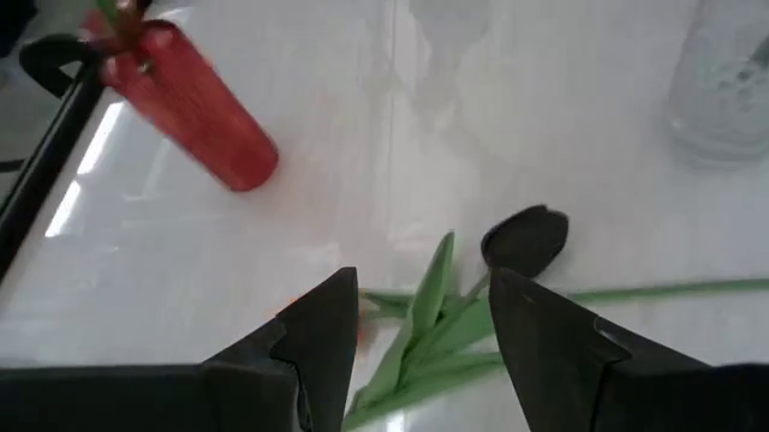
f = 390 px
An arrow in the image starts at the leaf near (421, 318) and ends at the red vase near (161, 73). Ignoring vertical movement, which way does it point, right or left? Answer: left
A speaker who always confuses left and right asks for 'the left one' of the red vase near (161, 73) and the leaf near (421, 318) in this picture. Which do they actually want, the leaf near (421, 318) or the red vase near (161, 73)? Answer: the leaf
